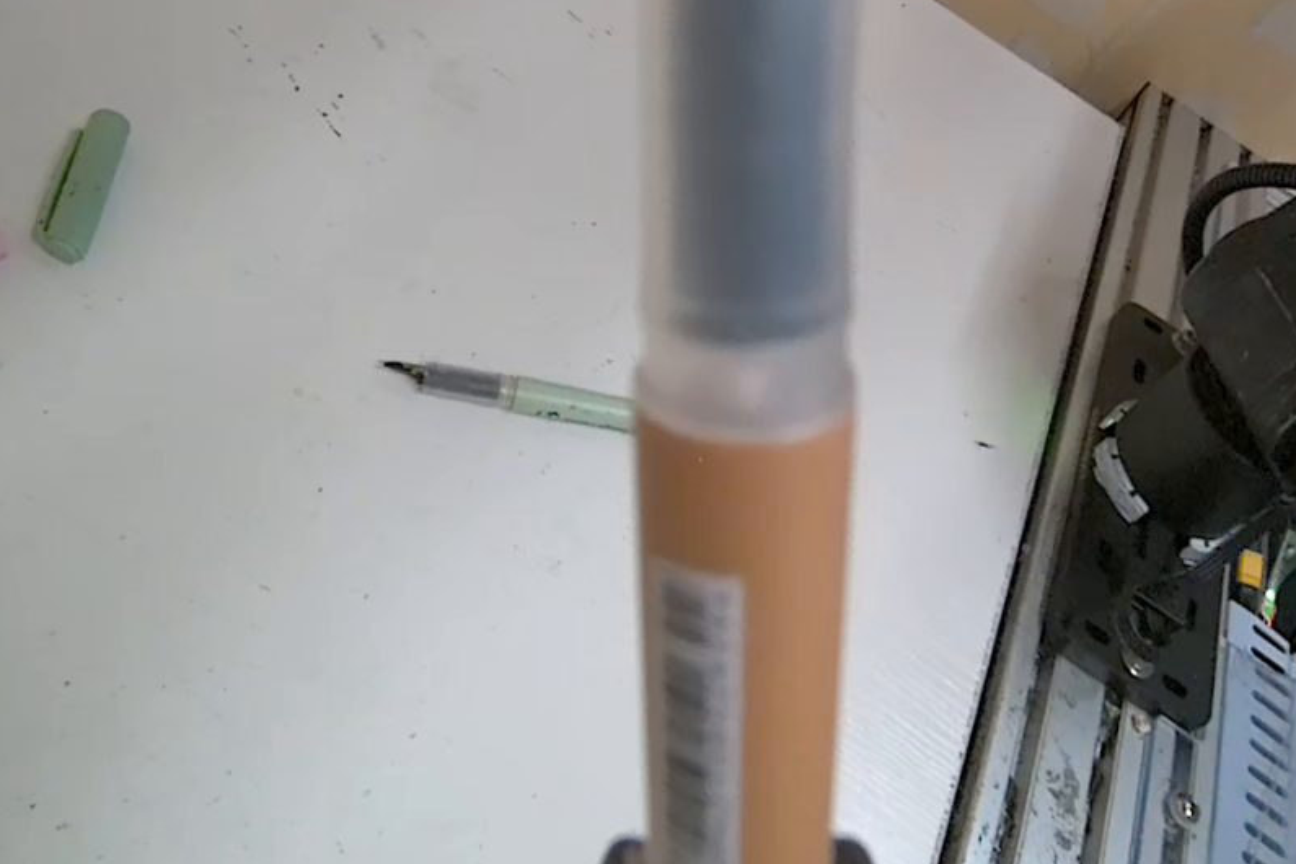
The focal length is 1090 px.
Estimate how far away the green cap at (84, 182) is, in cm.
38.4
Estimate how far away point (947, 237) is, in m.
0.540
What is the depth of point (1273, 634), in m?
0.464
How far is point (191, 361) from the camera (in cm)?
35.5
